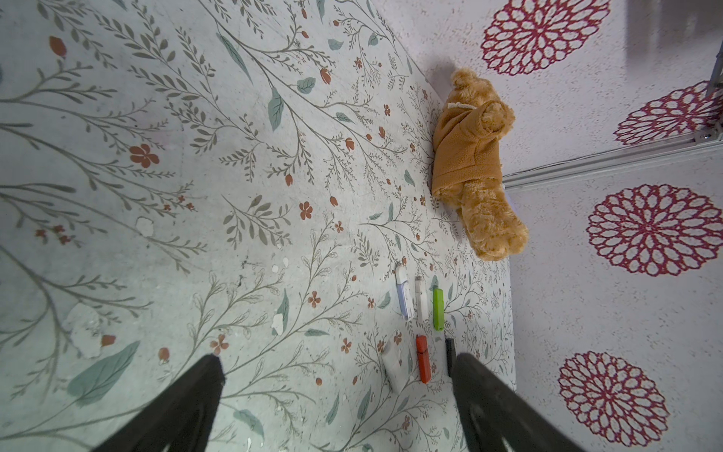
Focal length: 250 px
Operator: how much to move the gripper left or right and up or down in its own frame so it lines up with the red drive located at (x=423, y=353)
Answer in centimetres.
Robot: It's 11.3 centimetres right and 22.8 centimetres down.
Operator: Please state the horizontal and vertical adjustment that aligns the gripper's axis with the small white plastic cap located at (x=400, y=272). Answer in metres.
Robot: Go 0.076 metres right and 0.120 metres down.
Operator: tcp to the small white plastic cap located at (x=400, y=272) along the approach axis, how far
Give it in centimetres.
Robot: 21.4 centimetres.
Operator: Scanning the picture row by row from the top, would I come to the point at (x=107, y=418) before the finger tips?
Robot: No.
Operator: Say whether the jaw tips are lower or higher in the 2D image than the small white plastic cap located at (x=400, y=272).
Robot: The jaw tips are lower in the 2D image.
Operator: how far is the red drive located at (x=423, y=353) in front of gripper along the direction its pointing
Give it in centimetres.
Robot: Around 18.0 centimetres to go.
